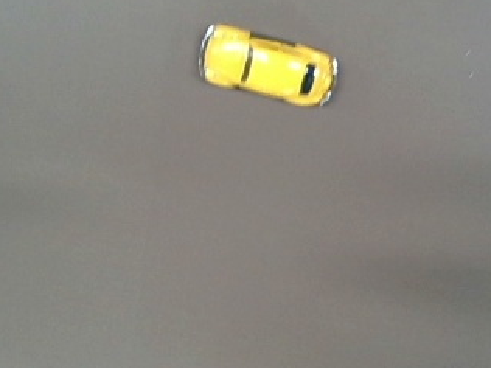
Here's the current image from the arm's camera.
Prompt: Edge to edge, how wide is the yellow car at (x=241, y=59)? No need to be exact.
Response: 45 mm

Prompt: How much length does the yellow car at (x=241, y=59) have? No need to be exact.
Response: 113 mm

